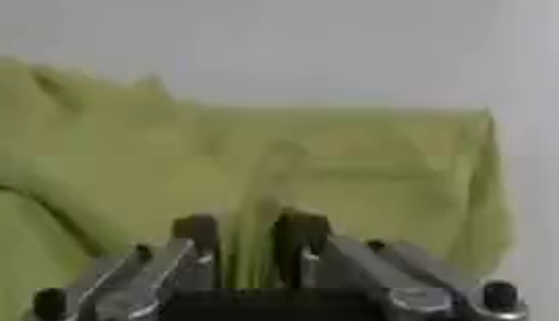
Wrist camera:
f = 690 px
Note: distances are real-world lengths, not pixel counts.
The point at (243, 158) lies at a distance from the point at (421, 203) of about 71 mm.
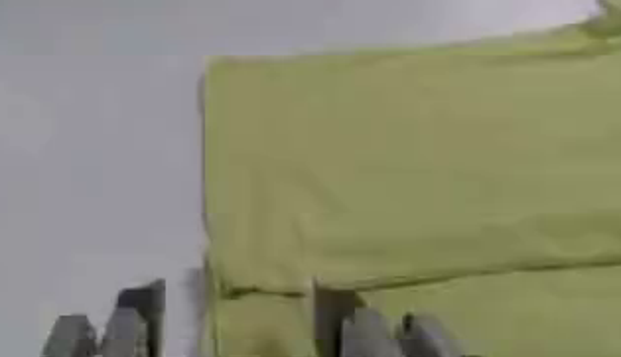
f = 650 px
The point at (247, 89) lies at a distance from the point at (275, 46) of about 75 mm.
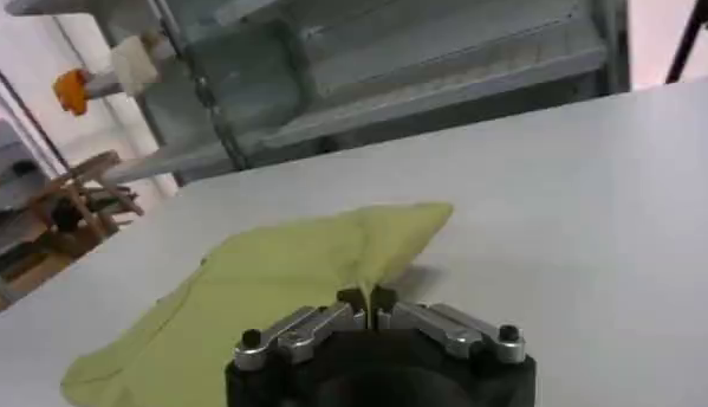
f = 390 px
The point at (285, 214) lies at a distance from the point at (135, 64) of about 1138 mm.
